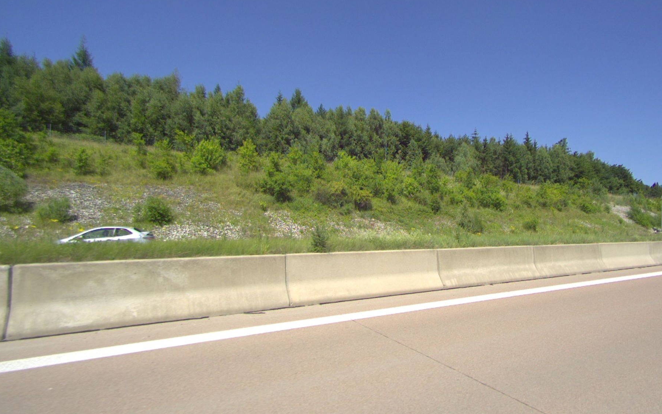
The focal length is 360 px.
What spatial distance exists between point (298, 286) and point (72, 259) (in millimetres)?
3192

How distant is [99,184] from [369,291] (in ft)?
104

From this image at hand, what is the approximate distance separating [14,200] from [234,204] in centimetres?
1495

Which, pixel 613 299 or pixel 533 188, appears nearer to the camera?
pixel 613 299

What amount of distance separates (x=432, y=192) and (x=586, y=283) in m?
37.5

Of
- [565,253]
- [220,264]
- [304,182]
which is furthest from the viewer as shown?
[304,182]

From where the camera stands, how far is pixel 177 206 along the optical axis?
30.8m

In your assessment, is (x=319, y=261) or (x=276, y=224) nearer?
(x=319, y=261)

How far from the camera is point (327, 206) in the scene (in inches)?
1494

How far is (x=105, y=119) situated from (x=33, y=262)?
54812 mm

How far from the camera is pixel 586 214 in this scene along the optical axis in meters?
63.1

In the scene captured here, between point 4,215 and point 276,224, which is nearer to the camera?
point 4,215

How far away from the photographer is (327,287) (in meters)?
6.39

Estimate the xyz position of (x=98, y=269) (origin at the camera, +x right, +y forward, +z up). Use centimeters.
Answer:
(-304, 485, -79)

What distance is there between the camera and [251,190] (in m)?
36.8

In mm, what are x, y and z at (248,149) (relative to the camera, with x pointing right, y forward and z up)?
(-9696, 43368, 6455)

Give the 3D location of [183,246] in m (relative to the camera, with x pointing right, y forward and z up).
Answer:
(-2.27, 5.68, -0.59)

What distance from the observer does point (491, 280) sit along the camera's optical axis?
831cm

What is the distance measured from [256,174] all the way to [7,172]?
2068cm

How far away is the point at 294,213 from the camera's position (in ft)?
114

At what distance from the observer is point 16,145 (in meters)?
30.1

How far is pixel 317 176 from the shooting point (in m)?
41.2

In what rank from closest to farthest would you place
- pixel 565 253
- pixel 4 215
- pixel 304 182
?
pixel 565 253 < pixel 4 215 < pixel 304 182
